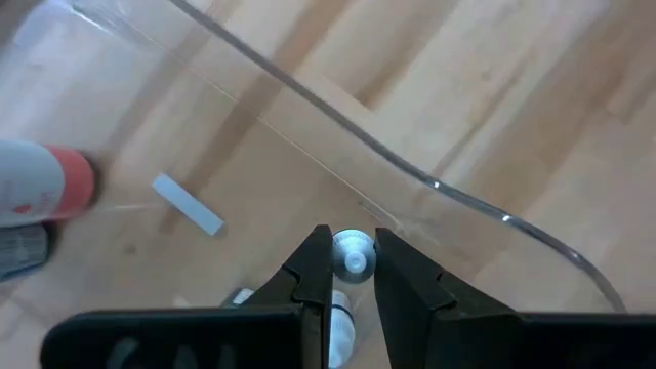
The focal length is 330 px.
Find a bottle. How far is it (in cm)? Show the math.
Location: (46, 173)
Endpoints: (47, 146), (47, 218)
Span in pixels = 218 - 146 = 72 px
Actual span ≈ 3.3 cm
Depth = focal length · actual span / span in pixels = 330 · 3.3 / 72 = 15.1 cm
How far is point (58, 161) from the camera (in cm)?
15.2
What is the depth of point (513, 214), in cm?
16.6
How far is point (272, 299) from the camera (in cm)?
6.1
